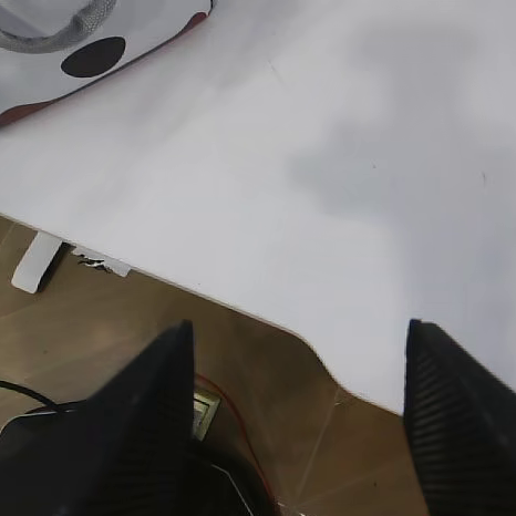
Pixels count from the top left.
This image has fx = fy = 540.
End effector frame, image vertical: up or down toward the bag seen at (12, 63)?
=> Up
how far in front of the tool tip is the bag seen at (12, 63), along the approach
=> About 13.0 inches
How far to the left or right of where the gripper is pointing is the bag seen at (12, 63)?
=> Left 8.0 inches
